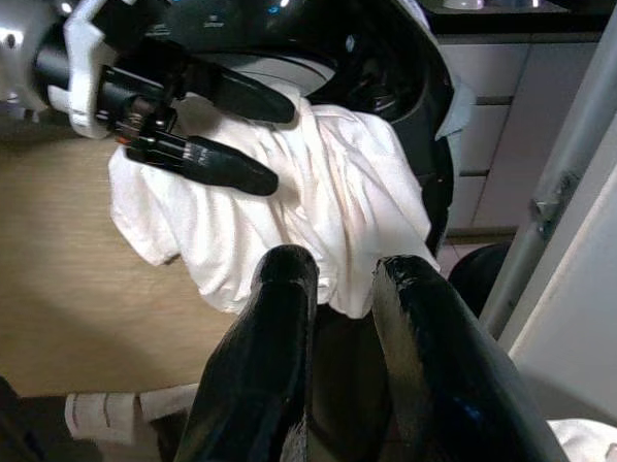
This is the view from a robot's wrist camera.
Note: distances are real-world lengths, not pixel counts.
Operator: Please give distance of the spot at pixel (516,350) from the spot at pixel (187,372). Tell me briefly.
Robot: About 324 millimetres, straight-line.
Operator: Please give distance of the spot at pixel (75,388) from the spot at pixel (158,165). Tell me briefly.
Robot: About 329 millimetres, straight-line.
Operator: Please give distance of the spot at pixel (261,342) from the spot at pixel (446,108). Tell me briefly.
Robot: About 311 millimetres, straight-line.
